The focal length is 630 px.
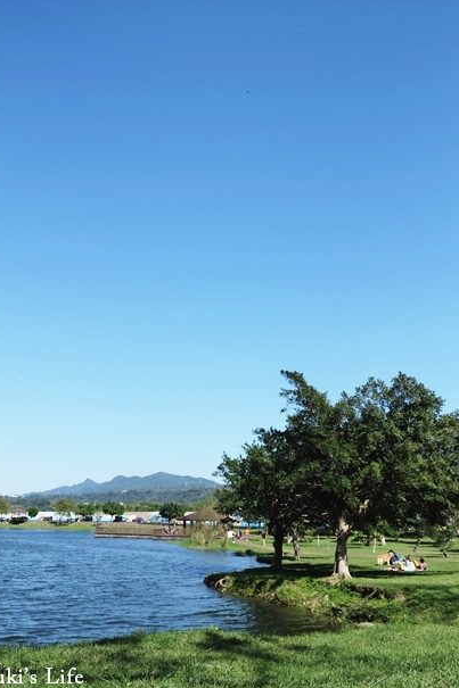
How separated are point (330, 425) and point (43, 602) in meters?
21.8

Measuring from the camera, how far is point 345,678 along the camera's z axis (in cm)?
1430

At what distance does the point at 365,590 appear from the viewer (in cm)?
3733

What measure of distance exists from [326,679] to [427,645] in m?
7.83

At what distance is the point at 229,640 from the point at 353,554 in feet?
163

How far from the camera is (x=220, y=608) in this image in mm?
38667

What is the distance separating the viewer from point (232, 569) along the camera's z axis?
6628 centimetres

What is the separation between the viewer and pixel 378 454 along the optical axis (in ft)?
132

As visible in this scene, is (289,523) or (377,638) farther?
(289,523)

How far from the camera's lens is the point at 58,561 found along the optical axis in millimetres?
76035

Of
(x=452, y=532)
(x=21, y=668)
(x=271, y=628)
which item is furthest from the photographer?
(x=452, y=532)

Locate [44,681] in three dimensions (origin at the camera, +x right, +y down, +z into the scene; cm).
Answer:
(-408, 750, 1418)

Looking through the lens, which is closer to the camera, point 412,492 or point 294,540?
point 412,492

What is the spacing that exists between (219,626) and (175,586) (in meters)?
21.0

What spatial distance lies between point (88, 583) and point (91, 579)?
4013mm

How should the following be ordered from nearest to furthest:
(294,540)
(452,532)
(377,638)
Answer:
(377,638) < (452,532) < (294,540)

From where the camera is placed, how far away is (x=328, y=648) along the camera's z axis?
66.4 feet

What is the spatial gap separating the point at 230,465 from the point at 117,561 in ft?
128

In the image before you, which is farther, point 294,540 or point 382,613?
point 294,540

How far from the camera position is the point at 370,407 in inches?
1619

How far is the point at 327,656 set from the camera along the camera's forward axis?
1839 centimetres

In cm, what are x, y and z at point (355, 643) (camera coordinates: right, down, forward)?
(425, 1009, 2157)

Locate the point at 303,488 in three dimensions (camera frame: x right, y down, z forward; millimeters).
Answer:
(4990, 9780, 42968)
